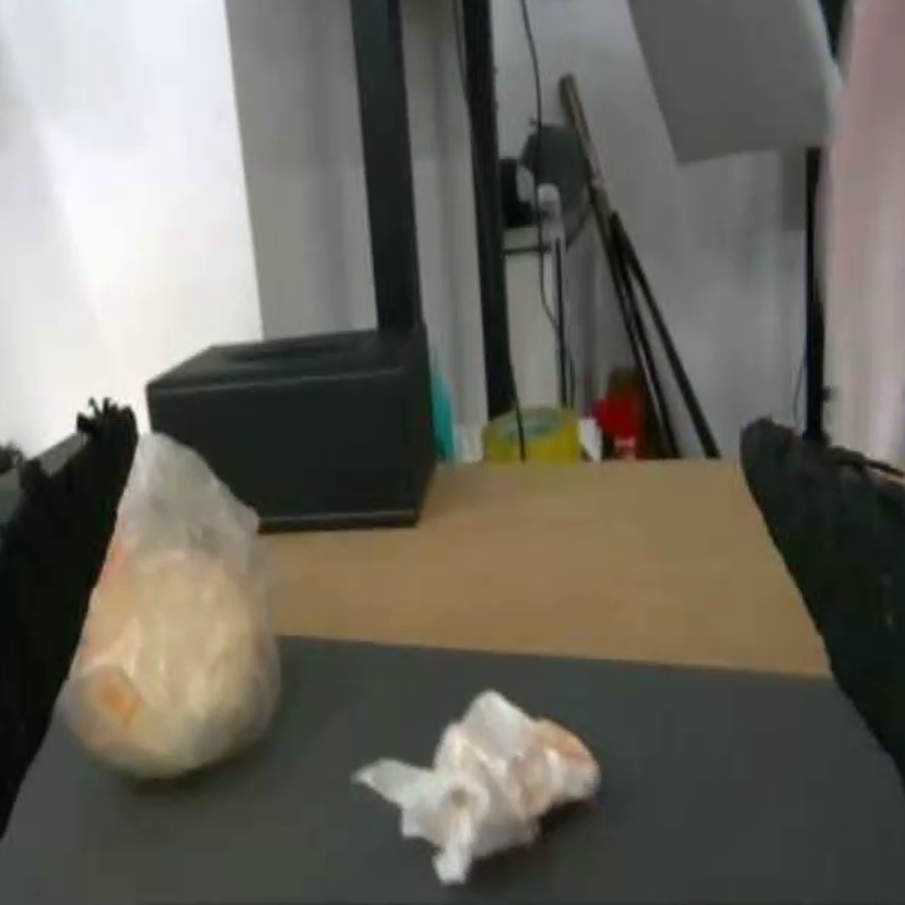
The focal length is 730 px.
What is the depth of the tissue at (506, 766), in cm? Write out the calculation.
Actual size ~ 7.3 cm
Edges: (401, 833), (566, 729)
Size in pixels = sqrt((566 - 401)**2 + (833 - 729)**2) = 195 px
Depth = focal length * actual size / size in pixels = 730 * 7.3 / 195 = 27.3 cm
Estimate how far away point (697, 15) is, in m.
1.45
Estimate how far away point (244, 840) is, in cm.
28.3
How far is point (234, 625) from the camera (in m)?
0.31
